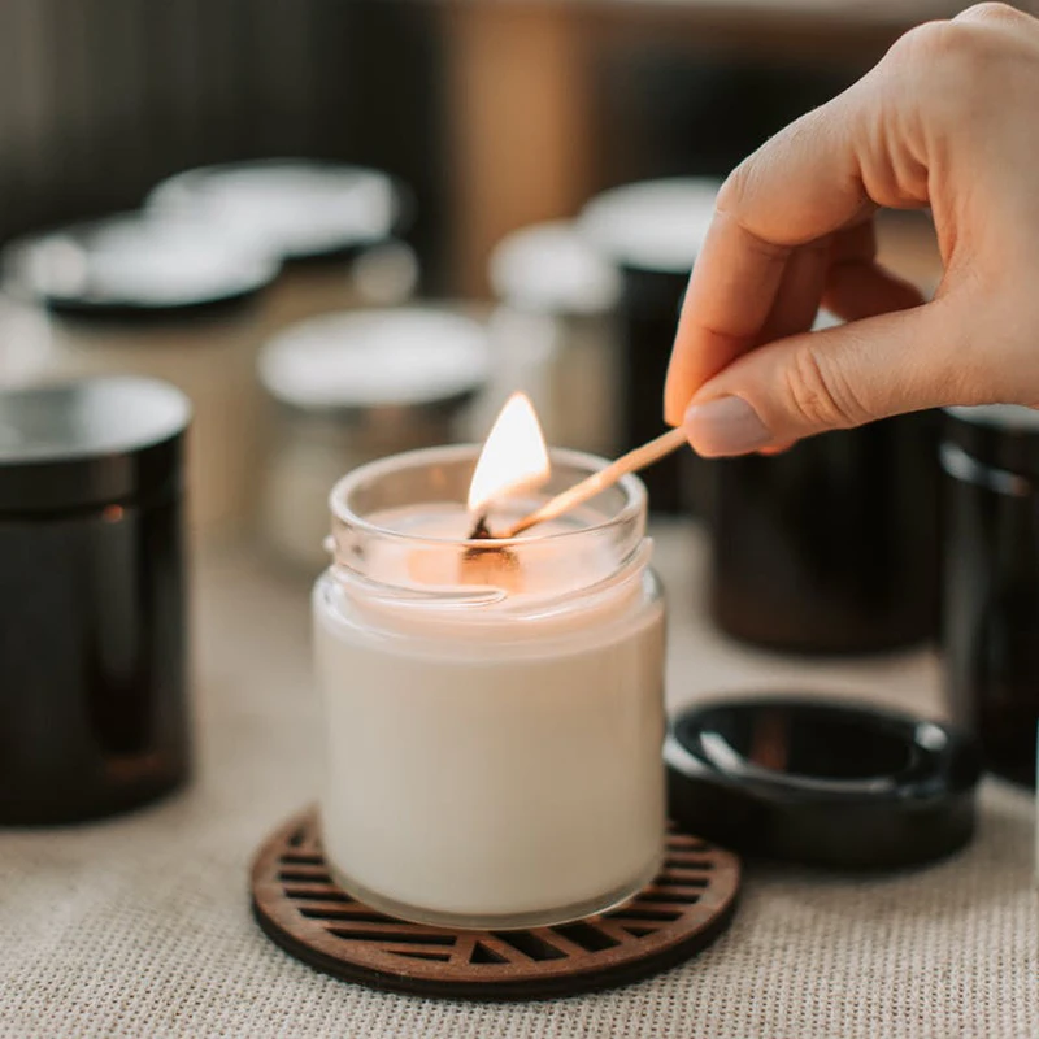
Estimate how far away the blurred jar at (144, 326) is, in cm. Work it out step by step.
Opposite edges: (199, 221), (201, 523)
Real size ≈ 7.9 cm
Size in pixels = √((201 - 199)² + (523 - 221)²) = 302 px
Focal length ≈ 2910 px
Distance from the camera = focal length × real size / size in pixels = 2910 × 7.9 / 302 = 76.1 cm
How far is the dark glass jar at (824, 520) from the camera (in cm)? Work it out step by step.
Opposite edges: (828, 432), (828, 657)
Real size ≈ 5.2 cm
Size in pixels = 657 - 432 = 225 px
Distance from the camera = focal length × real size / size in pixels = 2910 × 5.2 / 225 = 67.3 cm
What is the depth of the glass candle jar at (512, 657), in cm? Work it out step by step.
Opposite edges: (476, 446), (476, 929)
Real size ≈ 9.1 cm
Size in pixels = 929 - 446 = 483 px
Distance from the camera = focal length × real size / size in pixels = 2910 × 9.1 / 483 = 54.8 cm
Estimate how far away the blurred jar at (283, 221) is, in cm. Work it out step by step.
Opposite edges: (157, 185), (416, 288)
Real size ≈ 8.2 cm
Size in pixels = √((416 - 157)² + (288 - 185)²) = 279 px
Distance from the camera = focal length × real size / size in pixels = 2910 × 8.2 / 279 = 85.5 cm
